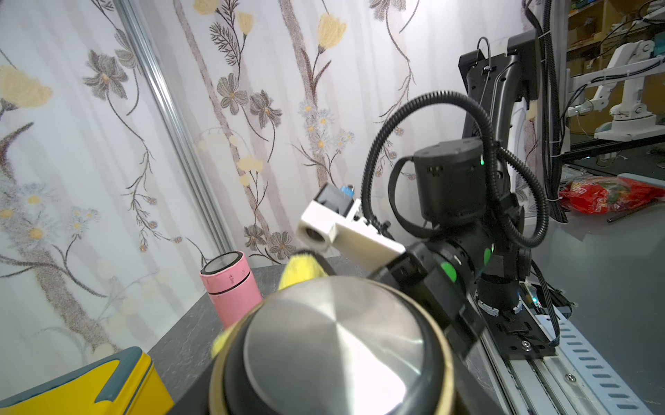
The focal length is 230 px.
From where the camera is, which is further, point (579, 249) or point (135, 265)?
point (135, 265)

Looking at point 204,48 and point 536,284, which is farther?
point 204,48

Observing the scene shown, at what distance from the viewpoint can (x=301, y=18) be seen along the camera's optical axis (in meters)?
0.605

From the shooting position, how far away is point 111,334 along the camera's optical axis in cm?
50.1

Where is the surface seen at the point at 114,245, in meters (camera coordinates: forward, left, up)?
(0.539, 0.520, -0.089)

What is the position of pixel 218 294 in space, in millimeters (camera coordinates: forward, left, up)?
(324, 168, -118)

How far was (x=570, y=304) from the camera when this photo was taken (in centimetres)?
39.7

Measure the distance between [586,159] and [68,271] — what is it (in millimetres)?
1738

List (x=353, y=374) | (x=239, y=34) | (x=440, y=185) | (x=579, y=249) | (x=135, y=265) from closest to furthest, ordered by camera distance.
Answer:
(x=353, y=374), (x=440, y=185), (x=579, y=249), (x=135, y=265), (x=239, y=34)

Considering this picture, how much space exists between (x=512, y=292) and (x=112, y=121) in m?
0.938

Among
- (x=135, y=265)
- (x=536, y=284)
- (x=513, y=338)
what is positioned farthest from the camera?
(x=135, y=265)

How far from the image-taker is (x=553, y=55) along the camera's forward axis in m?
0.538

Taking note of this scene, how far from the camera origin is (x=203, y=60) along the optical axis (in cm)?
66.3

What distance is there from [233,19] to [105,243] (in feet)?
1.999

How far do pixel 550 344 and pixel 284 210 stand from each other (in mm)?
678

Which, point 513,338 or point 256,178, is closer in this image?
point 513,338

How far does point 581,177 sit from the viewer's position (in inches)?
26.43

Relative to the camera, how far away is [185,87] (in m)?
0.693

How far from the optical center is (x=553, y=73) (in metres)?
0.546

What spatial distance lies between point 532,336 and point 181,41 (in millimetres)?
1010

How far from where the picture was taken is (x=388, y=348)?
6.8cm

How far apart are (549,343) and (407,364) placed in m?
0.401

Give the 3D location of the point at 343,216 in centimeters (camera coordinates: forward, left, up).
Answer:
(19.6, -0.4, -0.9)
